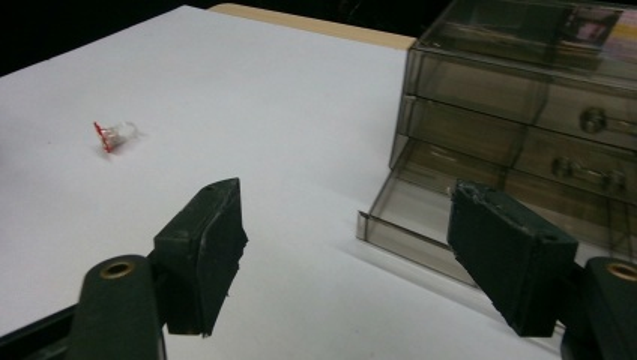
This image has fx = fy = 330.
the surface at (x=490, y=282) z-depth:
8.1 cm
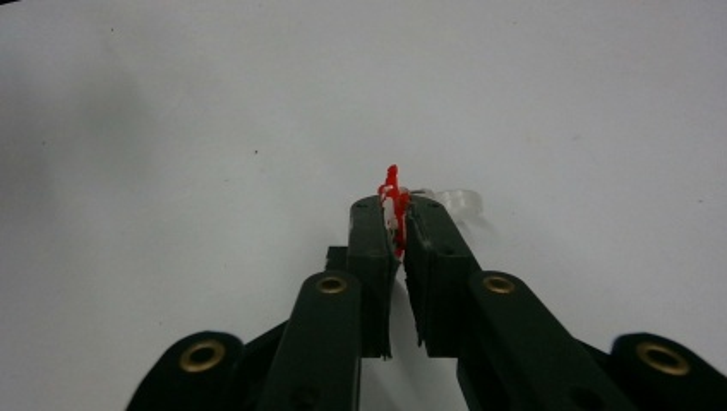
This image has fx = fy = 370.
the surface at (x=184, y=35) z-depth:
19.9 cm
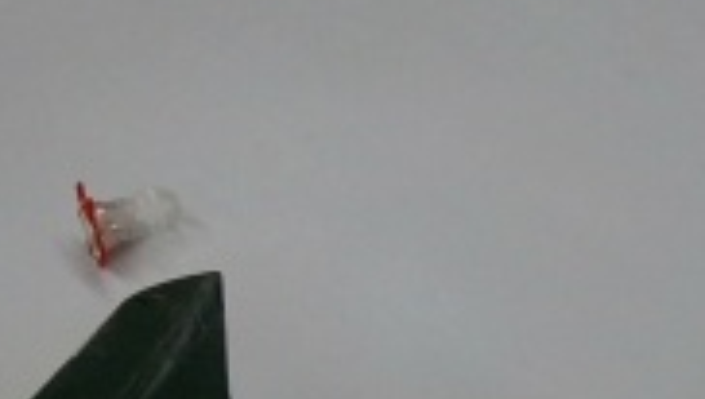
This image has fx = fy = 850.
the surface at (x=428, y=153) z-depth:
32.3 cm
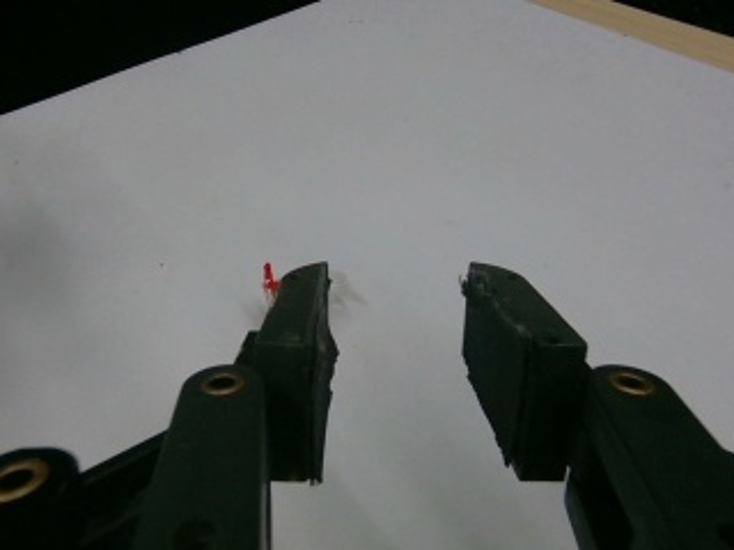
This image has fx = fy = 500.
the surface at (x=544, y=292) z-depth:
20.4 cm
